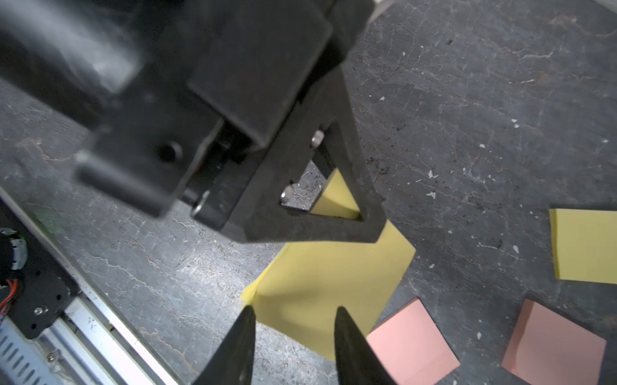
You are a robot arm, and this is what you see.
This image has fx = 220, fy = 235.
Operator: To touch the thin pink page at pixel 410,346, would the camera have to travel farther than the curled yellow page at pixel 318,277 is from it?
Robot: Yes.
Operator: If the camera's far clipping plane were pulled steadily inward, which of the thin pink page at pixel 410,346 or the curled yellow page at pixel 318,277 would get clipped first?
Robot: The thin pink page.
